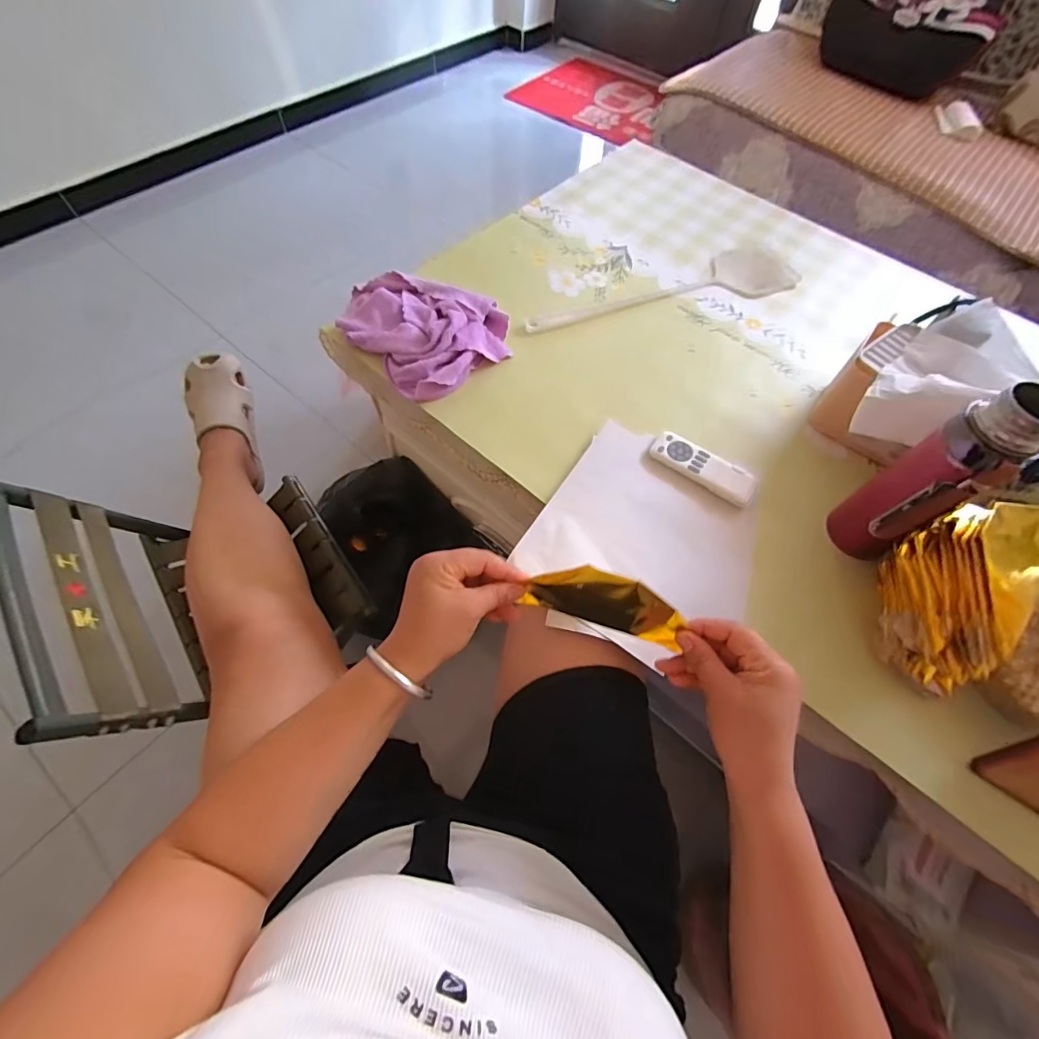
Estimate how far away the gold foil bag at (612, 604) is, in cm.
40.5
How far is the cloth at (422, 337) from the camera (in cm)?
65.7
